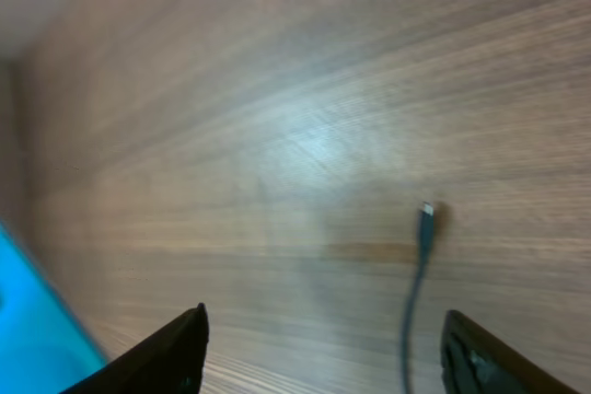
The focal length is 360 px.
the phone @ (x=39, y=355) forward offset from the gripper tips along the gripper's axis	4.6 cm.
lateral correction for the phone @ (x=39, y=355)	13.4 cm to the left.
